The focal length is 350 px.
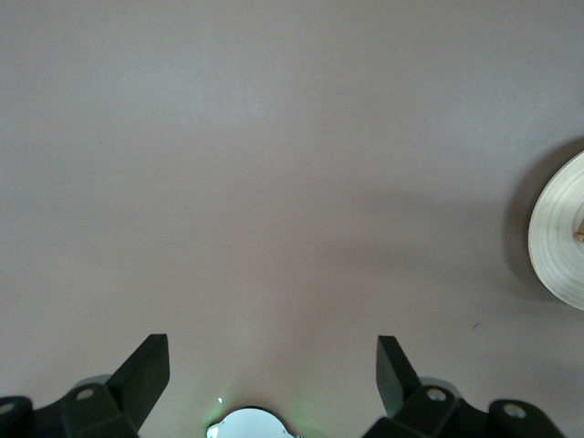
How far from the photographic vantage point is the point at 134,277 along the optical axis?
0.666 meters

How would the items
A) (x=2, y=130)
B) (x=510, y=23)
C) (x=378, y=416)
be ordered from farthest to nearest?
1. (x=378, y=416)
2. (x=2, y=130)
3. (x=510, y=23)

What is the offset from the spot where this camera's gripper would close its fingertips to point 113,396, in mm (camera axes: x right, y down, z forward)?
(-47, -7, -53)

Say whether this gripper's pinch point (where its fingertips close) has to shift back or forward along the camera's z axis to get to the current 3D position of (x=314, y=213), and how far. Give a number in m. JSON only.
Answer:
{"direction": "forward", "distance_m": 0.455}

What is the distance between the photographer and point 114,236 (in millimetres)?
649

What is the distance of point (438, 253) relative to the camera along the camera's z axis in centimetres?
62.6

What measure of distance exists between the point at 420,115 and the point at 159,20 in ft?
1.463

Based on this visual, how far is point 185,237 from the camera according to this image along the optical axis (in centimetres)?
64.2

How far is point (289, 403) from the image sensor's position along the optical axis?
0.714m

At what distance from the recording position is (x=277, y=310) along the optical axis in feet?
2.188

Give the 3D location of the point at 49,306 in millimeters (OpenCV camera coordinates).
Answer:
(-483, 164, 690)

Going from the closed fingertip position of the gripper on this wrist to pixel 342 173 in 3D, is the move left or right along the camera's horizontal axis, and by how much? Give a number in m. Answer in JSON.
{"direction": "right", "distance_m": 0.091}

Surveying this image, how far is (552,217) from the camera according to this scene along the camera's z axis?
57.9 cm

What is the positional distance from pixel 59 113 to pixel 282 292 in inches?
19.61

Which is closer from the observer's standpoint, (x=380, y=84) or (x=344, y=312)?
(x=380, y=84)

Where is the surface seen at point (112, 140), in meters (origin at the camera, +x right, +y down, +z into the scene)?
(-0.315, -0.143, 0.608)

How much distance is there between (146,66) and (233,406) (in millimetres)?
662

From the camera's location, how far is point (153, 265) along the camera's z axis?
658 mm

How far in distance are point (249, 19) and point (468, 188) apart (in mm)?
452

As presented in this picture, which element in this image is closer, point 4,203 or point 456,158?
point 456,158

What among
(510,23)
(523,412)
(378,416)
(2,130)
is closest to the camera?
(523,412)

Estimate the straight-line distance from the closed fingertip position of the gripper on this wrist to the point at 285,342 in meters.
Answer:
0.545

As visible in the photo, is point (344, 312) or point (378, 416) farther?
point (378, 416)

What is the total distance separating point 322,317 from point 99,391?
1.915 feet

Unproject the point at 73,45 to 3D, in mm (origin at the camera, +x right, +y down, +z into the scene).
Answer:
(-363, -292, 575)

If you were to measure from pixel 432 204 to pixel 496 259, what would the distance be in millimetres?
156

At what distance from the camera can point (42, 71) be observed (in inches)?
23.12
